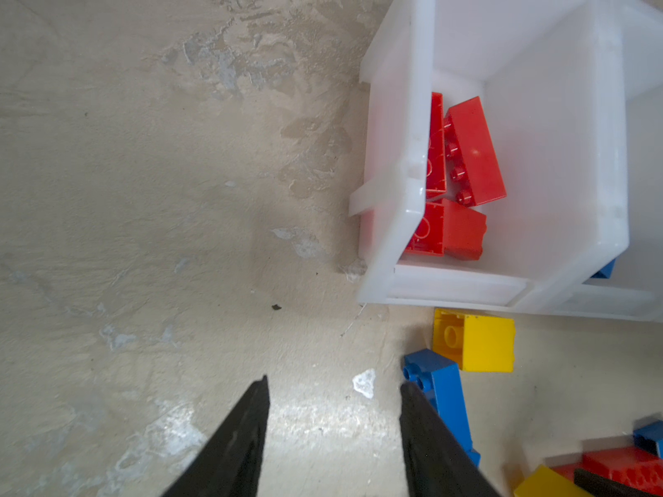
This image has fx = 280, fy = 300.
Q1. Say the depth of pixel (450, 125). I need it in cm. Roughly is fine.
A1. About 18 centimeters from the camera.

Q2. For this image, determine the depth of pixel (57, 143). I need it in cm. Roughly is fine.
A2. I'd say 15 centimeters.

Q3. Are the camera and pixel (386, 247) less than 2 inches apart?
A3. No.

